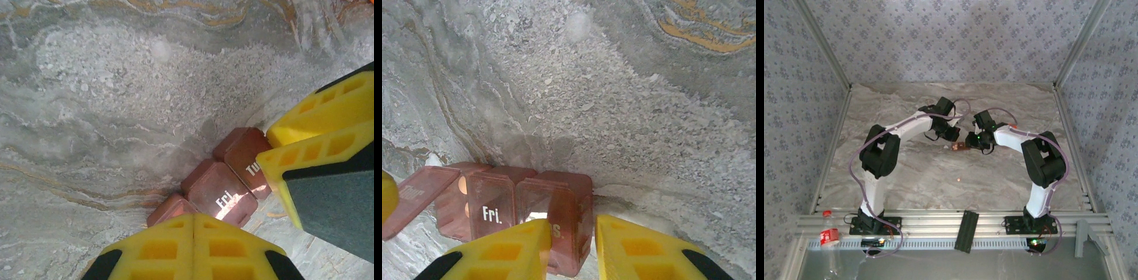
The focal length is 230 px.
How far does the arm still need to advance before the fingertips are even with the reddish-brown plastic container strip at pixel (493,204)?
Something like 1.2 cm.

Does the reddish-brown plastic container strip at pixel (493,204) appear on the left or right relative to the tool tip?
left

